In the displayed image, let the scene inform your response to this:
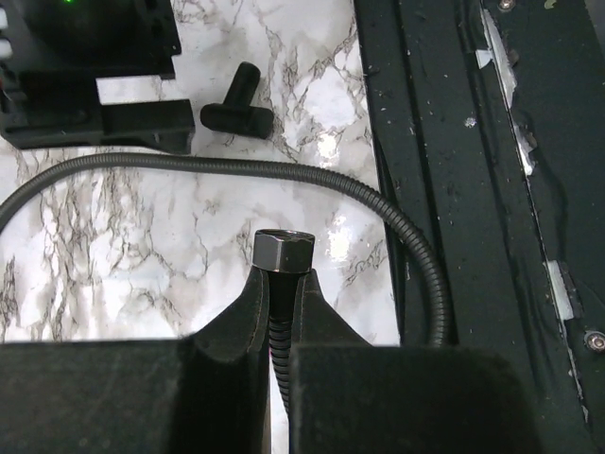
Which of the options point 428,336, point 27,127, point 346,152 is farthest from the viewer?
point 346,152

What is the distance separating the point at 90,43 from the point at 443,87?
0.235 metres

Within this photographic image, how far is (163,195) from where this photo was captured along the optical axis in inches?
13.27

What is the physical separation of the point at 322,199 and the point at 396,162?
0.203ft

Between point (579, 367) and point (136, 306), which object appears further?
point (136, 306)

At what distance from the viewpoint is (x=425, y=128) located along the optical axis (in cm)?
27.6

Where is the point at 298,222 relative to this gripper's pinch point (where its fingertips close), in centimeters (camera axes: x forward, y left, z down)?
(14.1, -0.1, -2.6)

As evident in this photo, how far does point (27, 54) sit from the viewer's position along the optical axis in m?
0.188

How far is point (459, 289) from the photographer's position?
244mm

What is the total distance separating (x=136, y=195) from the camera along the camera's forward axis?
34.7cm

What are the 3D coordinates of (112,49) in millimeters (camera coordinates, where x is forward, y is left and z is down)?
(202, 106, -100)

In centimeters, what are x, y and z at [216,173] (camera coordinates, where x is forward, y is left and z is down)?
(32.0, 7.6, -5.0)

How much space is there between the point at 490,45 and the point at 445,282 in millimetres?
180

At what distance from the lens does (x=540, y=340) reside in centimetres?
22.3

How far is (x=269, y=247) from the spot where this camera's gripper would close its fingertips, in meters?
0.023

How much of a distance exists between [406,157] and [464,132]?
0.044 m

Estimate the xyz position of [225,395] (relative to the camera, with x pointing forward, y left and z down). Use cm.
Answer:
(5.5, 1.2, 2.4)

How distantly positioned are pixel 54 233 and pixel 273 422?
0.942 feet

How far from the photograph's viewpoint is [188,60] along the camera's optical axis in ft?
1.195

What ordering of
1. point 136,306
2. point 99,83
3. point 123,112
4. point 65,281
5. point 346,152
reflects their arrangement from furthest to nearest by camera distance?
point 99,83 > point 65,281 > point 136,306 > point 346,152 > point 123,112

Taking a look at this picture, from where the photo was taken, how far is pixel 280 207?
298 millimetres

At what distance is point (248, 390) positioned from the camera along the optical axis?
7.7cm

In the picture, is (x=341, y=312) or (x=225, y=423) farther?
(x=341, y=312)

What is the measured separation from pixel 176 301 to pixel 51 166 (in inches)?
8.11

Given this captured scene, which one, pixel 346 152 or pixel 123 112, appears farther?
pixel 346 152

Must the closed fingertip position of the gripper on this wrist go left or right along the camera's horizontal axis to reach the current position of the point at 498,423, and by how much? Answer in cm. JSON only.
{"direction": "right", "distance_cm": 2.2}

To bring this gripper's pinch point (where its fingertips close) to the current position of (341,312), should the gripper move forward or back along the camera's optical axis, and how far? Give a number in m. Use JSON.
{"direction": "forward", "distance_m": 0.116}
